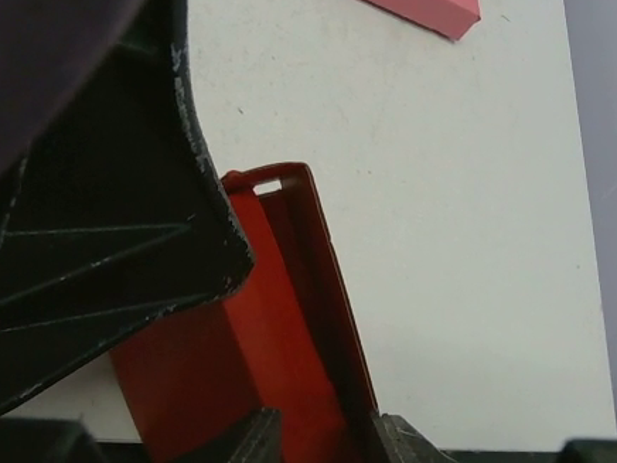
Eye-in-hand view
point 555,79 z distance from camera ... 47.0 cm
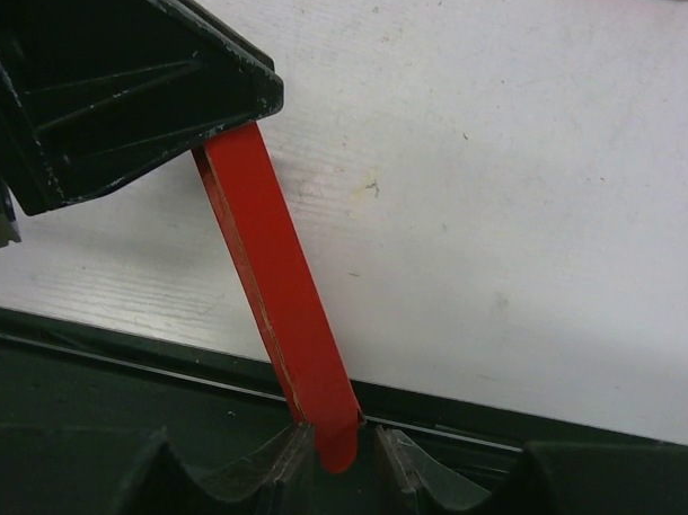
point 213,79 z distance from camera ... 12.7 cm
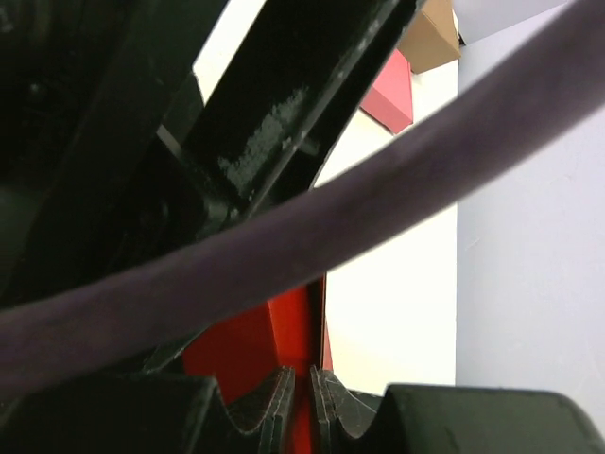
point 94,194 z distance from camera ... 5.5 cm
